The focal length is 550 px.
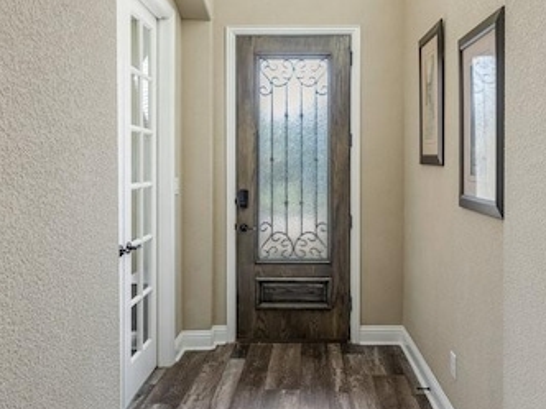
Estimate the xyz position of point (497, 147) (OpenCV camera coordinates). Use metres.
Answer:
(0.81, -0.21, 1.93)

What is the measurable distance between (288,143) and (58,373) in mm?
2842

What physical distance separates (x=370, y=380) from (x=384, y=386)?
120 millimetres

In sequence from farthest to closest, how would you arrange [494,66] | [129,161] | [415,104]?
[415,104]
[129,161]
[494,66]

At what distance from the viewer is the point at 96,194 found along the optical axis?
4.84ft

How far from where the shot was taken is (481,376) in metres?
2.17

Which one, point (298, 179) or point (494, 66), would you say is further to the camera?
point (298, 179)

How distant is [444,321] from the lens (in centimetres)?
273

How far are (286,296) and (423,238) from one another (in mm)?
1193

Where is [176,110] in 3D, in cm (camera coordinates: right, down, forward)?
(-64, -64, 374)

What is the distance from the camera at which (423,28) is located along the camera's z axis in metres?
3.21

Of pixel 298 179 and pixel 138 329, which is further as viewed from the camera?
pixel 298 179

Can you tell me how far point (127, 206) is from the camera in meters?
2.92

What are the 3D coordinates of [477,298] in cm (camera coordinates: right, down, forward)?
(83, 38, 220)

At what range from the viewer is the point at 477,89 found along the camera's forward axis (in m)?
2.19

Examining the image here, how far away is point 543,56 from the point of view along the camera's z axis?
3.92 feet

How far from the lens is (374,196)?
3.92 m

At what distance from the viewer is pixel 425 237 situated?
10.5ft

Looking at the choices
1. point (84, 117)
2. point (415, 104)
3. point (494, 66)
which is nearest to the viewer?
point (84, 117)

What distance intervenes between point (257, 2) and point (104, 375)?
3033 mm

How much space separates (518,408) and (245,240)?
9.05ft

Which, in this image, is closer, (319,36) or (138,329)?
(138,329)

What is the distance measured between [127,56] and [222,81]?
1.13 meters
